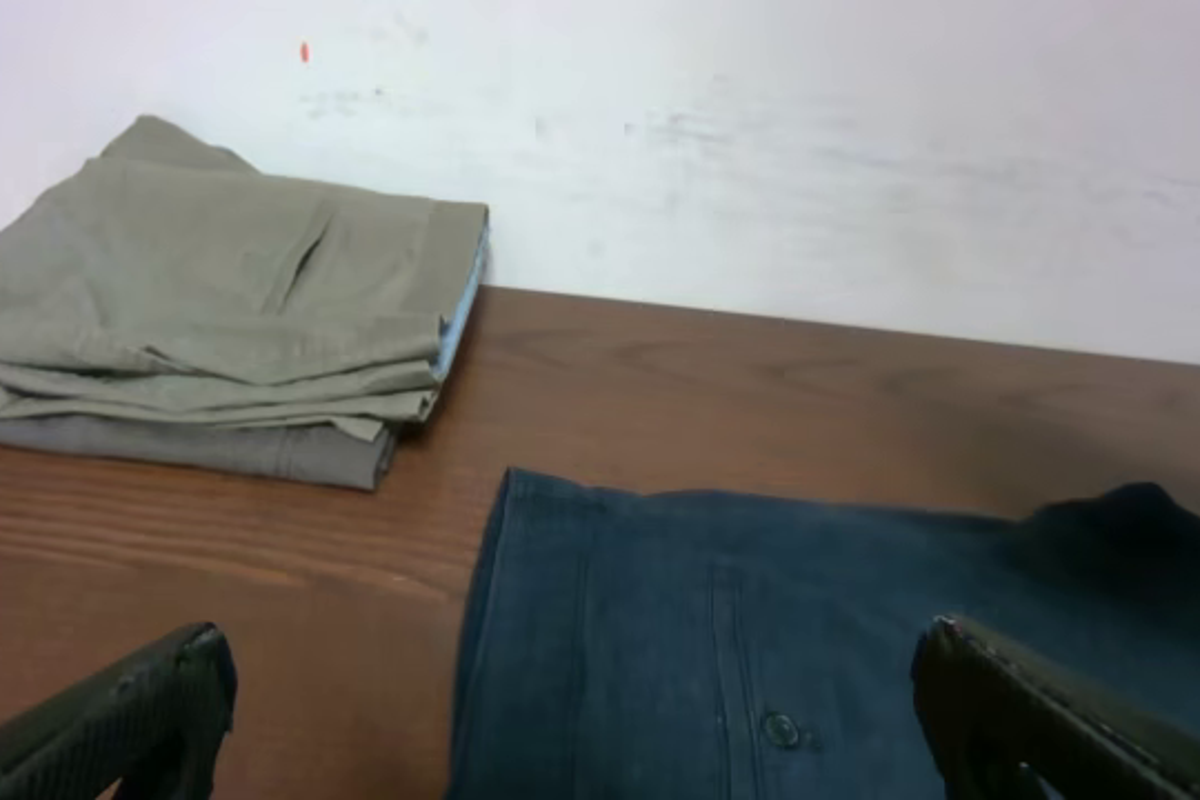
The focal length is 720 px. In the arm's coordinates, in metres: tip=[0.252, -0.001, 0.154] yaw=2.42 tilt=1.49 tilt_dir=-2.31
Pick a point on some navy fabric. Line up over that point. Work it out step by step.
Navy fabric: pixel (692, 612)
Going straight down, the gripper lands: below the image
Gap right in the image ≈ 0.076 m
Gap up in the image ≈ 0.164 m
Image right, in the arm's axes = (cos(yaw), sin(yaw)) = (cos(2.42), sin(2.42)) = (-0.751, 0.661)
Image up, in the arm's axes = (-sin(yaw), cos(yaw)) = (-0.661, -0.751)
Move = gap right × image right + gap up × image up = 0.076 × (-0.751, 0.661) + 0.164 × (-0.661, -0.751) = (-0.165, -0.073) m
Goal = tip + move = (0.252, -0.001) + (-0.165, -0.073) = (0.087, -0.074) m
Length of the move = √((-0.165)² + (-0.073)²) = 0.180 m
Lined up before moving (within 0.02 m)? 0.180 ≥ 0.02, so no
